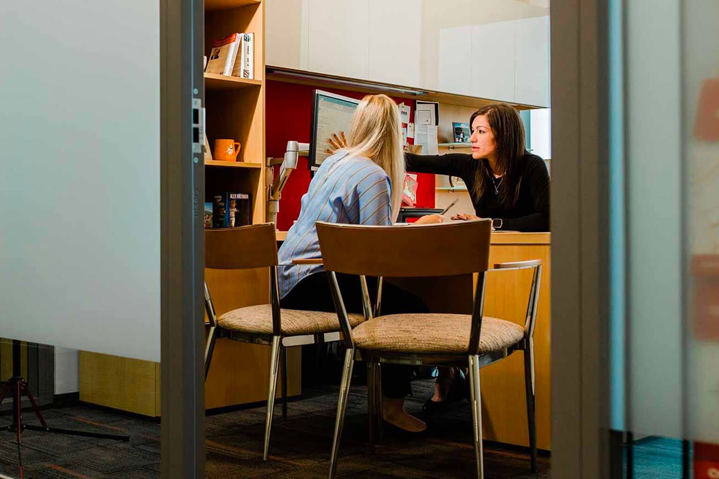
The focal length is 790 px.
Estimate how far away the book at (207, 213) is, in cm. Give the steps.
Edges: (208, 201), (207, 228)
Real size ≈ 12.4 cm
Size in the image = √((208 - 207)² + (228 - 201)²) = 27 px
Depth = focal length · real size / size in the image = 790 · 12.4 / 27 = 362.8 cm
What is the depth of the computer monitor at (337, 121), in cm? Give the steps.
Edges: (318, 89), (313, 175)
Real size ≈ 40.1 cm
Size in the image = √((318 - 313)² + (175 - 89)²) = 86 px
Depth = focal length · real size / size in the image = 790 · 40.1 / 86 = 368.4 cm
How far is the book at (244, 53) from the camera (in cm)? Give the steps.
Edges: (245, 33), (242, 78)
Real size ≈ 21.1 cm
Size in the image = √((245 - 242)² + (78 - 33)²) = 45 px
Depth = focal length · real size / size in the image = 790 · 21.1 / 45 = 370.4 cm
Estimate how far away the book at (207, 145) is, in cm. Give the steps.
Edges: (205, 134), (208, 160)
Real size ≈ 11.7 cm
Size in the image = √((208 - 205)² + (160 - 134)²) = 26 px
Depth = focal length · real size / size in the image = 790 · 11.7 / 26 = 355.5 cm
